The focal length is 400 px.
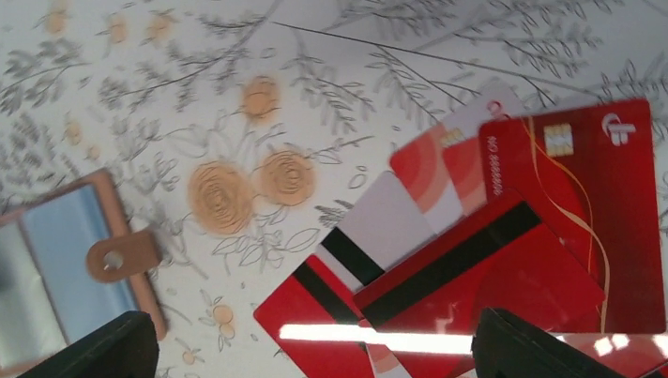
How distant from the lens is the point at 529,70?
5.93 inches

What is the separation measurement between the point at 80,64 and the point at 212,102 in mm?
92

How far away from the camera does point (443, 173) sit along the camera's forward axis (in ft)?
0.545

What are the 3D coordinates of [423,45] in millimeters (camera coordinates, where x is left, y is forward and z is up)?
(-35, 160, 56)

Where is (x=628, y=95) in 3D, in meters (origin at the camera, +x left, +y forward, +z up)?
(-0.100, 0.142, 0.032)

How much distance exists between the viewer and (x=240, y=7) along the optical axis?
0.182 meters

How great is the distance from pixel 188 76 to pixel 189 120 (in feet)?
0.072

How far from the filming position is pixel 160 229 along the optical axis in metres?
0.221

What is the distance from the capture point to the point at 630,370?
6.19 inches

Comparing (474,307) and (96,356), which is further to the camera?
(474,307)

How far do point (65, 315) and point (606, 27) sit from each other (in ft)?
1.048

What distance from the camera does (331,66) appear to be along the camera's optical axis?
0.173 meters

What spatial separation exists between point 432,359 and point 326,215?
7.9cm

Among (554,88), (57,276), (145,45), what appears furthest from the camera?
(57,276)

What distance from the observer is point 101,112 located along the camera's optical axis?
220 mm

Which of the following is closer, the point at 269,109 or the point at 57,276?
the point at 269,109

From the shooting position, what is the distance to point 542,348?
7.5 centimetres

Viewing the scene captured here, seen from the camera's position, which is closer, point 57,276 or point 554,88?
point 554,88

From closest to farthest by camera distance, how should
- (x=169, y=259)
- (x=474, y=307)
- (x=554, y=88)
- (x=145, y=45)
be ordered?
1. (x=554, y=88)
2. (x=474, y=307)
3. (x=145, y=45)
4. (x=169, y=259)

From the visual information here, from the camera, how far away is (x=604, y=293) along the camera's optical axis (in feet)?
0.506

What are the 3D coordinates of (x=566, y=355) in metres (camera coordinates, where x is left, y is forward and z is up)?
(-0.040, 0.071, -0.028)

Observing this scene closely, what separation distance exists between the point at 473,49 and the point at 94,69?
0.197 metres

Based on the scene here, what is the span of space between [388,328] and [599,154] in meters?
0.110
